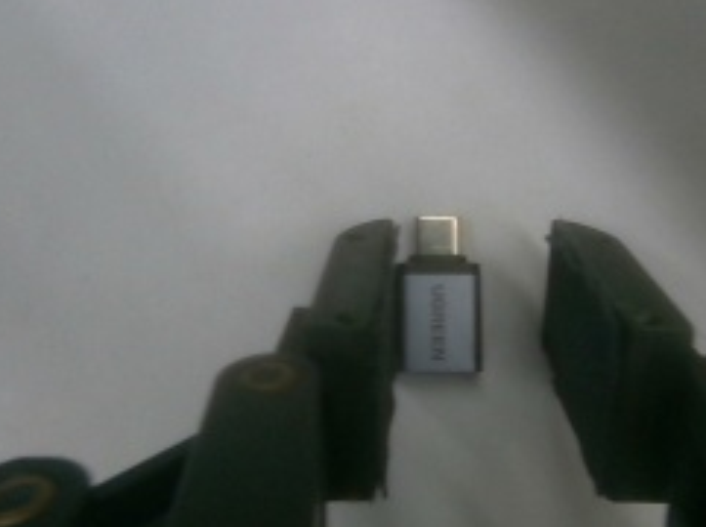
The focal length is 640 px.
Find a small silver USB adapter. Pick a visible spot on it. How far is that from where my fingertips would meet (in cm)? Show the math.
Where the fingertips would meet: at (465, 265), depth ≈ 11.2 cm
Small silver USB adapter: at (440, 279), depth ≈ 10.8 cm
Ahead = object depth - fingertip depth = 10.8 - 11.2 = -0.4 cm
Right of the fingertips ≈ -0.4 cm
Down from the fingertips ≈ 0.2 cm
Straight-line distance = √(ahead² + right² + down²) = √((-0.4)² + (-0.4)² + 0.2²) = 0.6 cm
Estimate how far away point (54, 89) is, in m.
0.12
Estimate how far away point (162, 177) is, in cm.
11.8
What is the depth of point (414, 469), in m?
0.11
